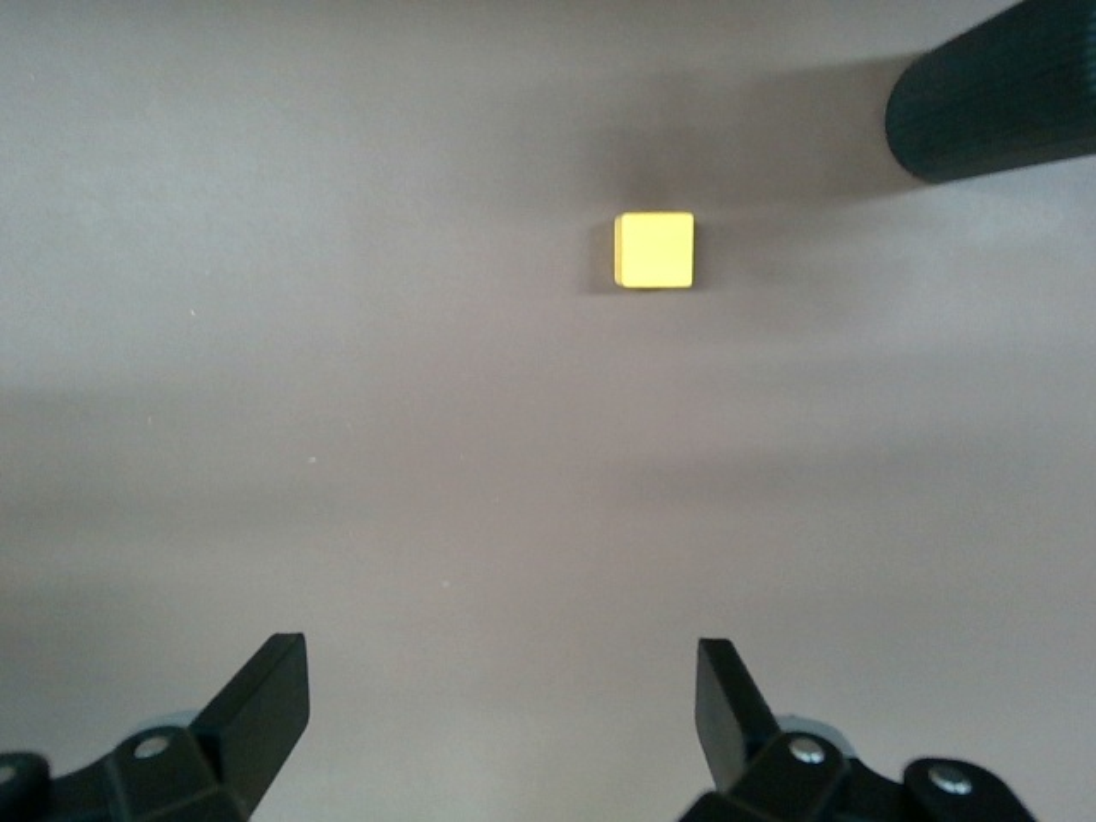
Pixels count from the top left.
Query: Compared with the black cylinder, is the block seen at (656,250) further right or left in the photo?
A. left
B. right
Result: A
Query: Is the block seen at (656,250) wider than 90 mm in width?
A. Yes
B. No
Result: B
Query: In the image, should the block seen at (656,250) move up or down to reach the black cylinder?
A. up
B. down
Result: A
